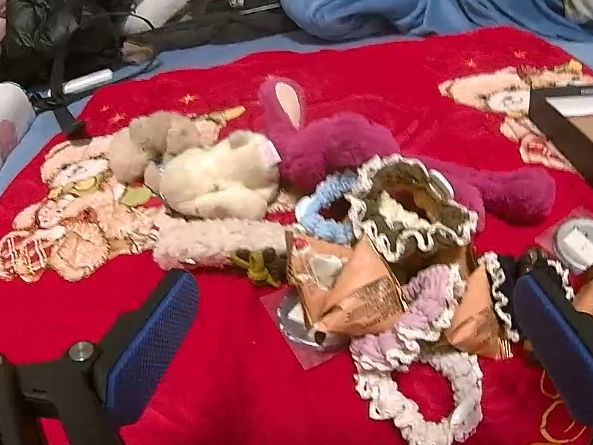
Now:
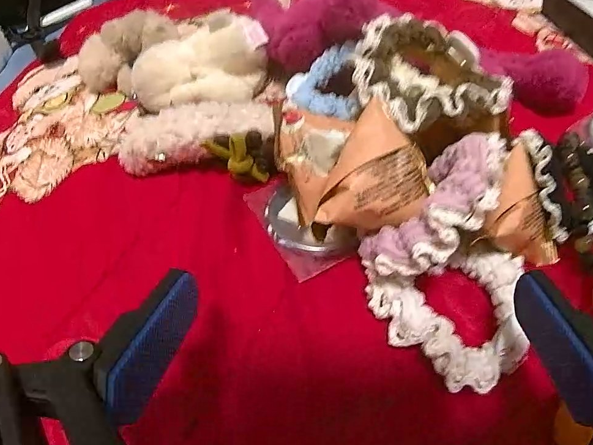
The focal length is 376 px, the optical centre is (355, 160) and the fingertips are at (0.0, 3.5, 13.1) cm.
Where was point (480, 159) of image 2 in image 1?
[440, 289]
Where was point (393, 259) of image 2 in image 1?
[372, 359]
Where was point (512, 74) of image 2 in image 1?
[487, 195]
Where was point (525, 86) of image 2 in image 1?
[499, 203]
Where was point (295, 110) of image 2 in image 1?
[303, 236]
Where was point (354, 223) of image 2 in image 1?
[346, 331]
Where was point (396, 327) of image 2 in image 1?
[375, 406]
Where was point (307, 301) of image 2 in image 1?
[309, 384]
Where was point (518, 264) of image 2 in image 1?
[472, 361]
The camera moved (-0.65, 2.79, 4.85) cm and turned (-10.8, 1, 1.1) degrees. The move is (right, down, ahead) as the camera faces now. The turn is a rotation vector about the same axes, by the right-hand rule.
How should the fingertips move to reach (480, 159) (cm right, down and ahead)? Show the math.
In image 1: (440, 289)
Lens distortion: too large to triangulate
Estimated depth ~ 12.2 cm
Right of the camera = (x - centre x) * depth / focal length = (480 - 355) * 12.2 / 376 = 4.1 cm
Down from the camera = (y - centre y) * depth / focal length = (159 - 160) * 12.2 / 376 = 0.0 cm
From the fingertips = (right, down, depth) - fingertips = (4.1, 0.0, 12.2) - (0.0, 3.5, 13.1) = (4.1, -3.5, -0.9) cm
Between the fingers? no
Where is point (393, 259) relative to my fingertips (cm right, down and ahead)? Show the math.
In image 1: (372, 359)
Lens distortion: large, but it has little effect on this depth
Without the rotation = (372, 359) rotated by (10.8, -1, -1.1) degrees = (367, 275)
Parallax in x = 367 - 393 = -26 px
Pixels from centre = 367 - 355 = 12 px
Depth = (focal length * move right - pixels from centre * move ahead) / parallax = (376 * (-0.65) - 12 * 4.85) / (-26) = (-244.4 - 58.2) / (-26) = -302.6 / (-26) = 11.6 cm
Right of the camera = (x - centre x) * depth / focal length = (393 - 355) * 11.6 / 376 = 1.2 cm
Down from the camera = (y - centre y) * depth / focal length = (259 - 160) * 11.6 / 376 = 3.1 cm
From the fingertips = (right, down, depth) - fingertips = (1.2, 3.1, 11.6) - (0.0, 3.5, 13.1) = (1.2, -0.4, -1.5) cm
Between the fingers? yes
